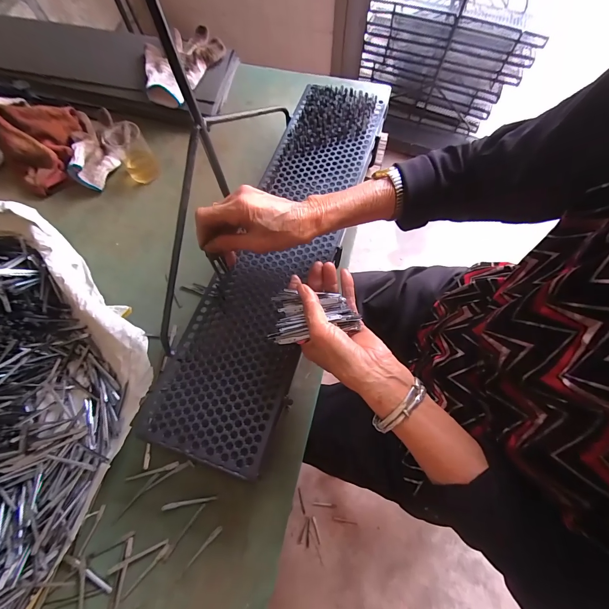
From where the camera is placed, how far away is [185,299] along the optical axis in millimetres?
473

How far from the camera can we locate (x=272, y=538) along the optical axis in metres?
0.363

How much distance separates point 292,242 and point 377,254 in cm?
88.5

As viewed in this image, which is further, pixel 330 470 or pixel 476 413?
pixel 330 470

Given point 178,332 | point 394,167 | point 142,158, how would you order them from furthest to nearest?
point 142,158, point 178,332, point 394,167

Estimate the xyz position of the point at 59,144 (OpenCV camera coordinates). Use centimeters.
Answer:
(-45.3, -29.7, 56.3)

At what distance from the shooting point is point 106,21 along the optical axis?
1.085 meters

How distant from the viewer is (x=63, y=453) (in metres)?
0.391

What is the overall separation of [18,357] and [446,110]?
5.421 feet

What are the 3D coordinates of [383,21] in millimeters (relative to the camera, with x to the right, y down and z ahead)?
(301, -1076, 1156)

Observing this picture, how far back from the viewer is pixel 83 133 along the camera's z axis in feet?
1.870

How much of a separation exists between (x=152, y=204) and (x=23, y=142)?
0.243m

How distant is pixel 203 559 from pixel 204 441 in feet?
0.481

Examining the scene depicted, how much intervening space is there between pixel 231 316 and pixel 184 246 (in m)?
0.195

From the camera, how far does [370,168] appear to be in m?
0.542

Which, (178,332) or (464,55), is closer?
(178,332)

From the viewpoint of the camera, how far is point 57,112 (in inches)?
21.88

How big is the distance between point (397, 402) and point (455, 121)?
1524 mm

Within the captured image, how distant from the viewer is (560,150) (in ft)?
0.783

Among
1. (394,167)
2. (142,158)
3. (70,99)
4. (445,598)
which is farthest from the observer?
(445,598)

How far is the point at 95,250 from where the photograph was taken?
50.6cm

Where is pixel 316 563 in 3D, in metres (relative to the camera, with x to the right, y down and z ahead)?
(0.032, 0.714, 0.839)

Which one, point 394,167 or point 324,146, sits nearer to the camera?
point 394,167
